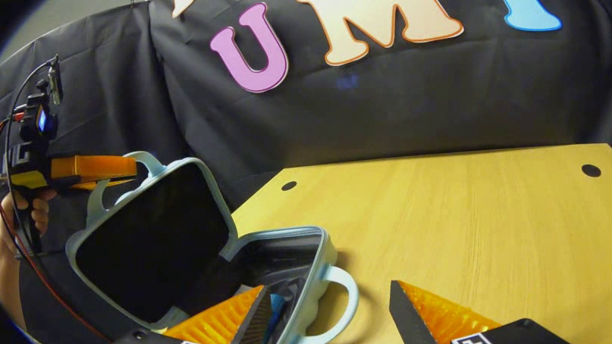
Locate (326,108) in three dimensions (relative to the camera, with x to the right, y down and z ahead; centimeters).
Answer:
(5.8, -21.2, 69.4)

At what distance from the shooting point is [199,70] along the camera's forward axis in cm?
83.0

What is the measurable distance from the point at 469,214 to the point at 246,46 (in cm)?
80.6

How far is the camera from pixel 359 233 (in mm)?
464

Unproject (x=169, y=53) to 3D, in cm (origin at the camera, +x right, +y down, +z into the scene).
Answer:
(-62.7, -61.2, 84.8)

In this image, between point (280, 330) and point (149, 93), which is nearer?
point (280, 330)

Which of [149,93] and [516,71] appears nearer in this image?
[516,71]

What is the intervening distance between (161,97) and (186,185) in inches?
32.25

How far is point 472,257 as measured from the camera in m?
0.29

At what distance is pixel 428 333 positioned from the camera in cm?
7.2

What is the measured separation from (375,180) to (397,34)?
437mm

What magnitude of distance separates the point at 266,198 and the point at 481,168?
0.66m

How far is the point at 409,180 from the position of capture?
21.72 inches

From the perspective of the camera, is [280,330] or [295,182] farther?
[295,182]

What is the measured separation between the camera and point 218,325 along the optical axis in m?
0.09

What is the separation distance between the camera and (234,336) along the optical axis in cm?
8.3

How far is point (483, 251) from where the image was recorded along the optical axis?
29.2cm

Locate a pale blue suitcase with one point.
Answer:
(297, 299)
